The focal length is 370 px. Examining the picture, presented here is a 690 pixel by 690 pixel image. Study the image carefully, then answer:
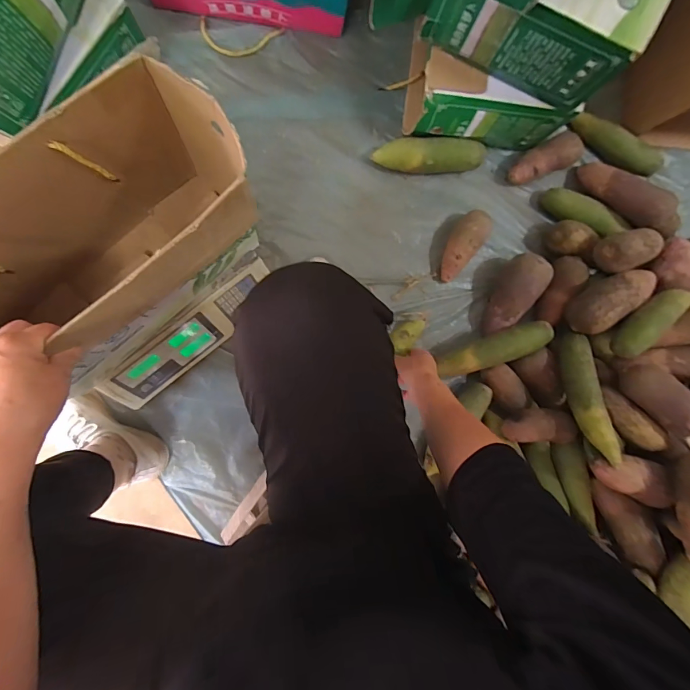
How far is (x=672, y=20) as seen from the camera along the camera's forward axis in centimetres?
73.7

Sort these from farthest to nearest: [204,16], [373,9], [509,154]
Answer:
[509,154]
[204,16]
[373,9]

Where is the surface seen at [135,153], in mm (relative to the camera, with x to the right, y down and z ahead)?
(-246, -224, 411)

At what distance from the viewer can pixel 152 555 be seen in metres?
0.421

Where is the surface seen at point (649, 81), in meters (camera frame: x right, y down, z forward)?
(0.604, -0.530, 0.783)

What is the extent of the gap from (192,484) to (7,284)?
437 millimetres

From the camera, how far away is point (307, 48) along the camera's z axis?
668 mm

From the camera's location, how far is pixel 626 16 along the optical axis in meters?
0.479

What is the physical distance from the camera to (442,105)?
616 millimetres

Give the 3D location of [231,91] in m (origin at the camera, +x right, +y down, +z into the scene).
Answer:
(-0.206, -0.453, 0.639)

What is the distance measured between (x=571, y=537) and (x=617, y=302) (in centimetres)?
52.9

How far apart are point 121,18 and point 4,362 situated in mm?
525

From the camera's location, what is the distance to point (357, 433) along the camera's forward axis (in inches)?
12.11

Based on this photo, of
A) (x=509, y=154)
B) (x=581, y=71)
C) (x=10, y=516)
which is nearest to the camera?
(x=10, y=516)

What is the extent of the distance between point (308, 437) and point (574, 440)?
0.606 meters

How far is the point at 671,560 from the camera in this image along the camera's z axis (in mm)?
662

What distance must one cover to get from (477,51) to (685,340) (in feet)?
2.034

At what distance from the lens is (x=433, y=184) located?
716 millimetres

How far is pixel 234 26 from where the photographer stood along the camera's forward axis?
639mm

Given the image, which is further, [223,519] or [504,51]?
[223,519]

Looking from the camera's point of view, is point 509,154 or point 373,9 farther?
point 509,154

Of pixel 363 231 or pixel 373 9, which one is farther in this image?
pixel 363 231

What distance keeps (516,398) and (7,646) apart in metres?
0.735
